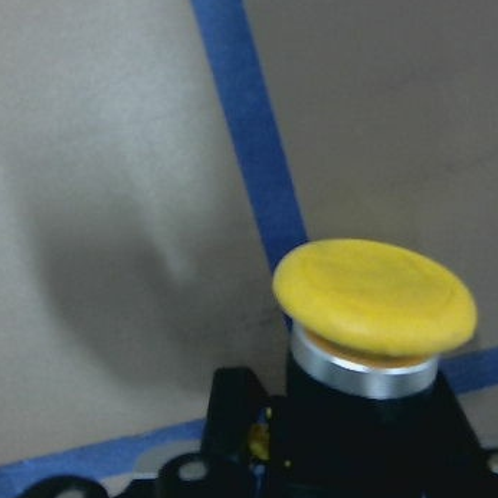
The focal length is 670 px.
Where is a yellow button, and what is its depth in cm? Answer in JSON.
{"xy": [372, 297], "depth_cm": 12.5}
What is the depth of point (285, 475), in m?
0.110
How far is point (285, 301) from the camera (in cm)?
13.1
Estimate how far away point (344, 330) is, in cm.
12.0
